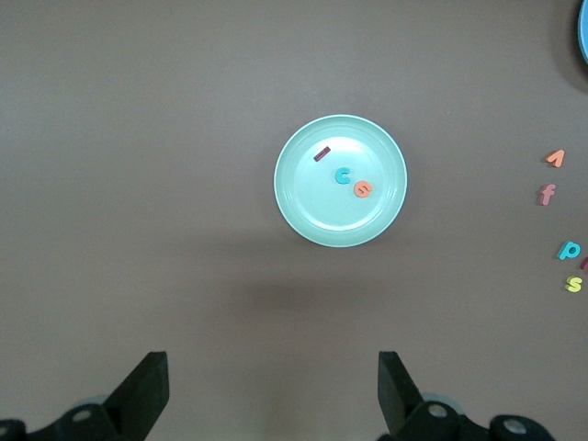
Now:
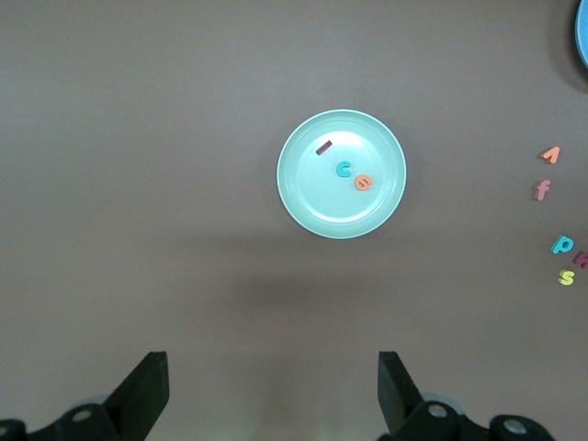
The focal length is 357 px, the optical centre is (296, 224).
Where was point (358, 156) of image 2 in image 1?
[357, 162]
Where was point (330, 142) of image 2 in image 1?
[328, 148]
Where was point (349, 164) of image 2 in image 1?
[348, 171]
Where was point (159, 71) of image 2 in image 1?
[152, 78]
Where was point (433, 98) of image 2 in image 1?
[433, 102]
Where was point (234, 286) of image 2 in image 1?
[232, 296]
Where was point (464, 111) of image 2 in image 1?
[465, 115]
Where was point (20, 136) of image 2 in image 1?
[11, 146]
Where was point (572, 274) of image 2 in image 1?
[580, 280]
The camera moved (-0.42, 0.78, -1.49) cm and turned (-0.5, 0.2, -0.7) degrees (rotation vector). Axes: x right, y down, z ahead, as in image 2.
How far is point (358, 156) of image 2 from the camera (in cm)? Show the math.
Match in image 1: (357, 162)
Lens distortion: small
Corrected for the turn = (357, 162) rotated by (0.5, -0.2, 0.7) degrees = (357, 160)
Shift in y = 160 - 156 = 4 px, too small to triangulate
Estimated depth ≈ 55.4 cm
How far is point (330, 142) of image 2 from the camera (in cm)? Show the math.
Match in image 1: (328, 148)
Lens distortion: small
Corrected for the turn = (328, 148) rotated by (0.5, -0.2, 0.7) degrees = (328, 145)
Shift in y = 145 - 142 = 3 px, too small to triangulate
Estimated depth ≈ 55.2 cm
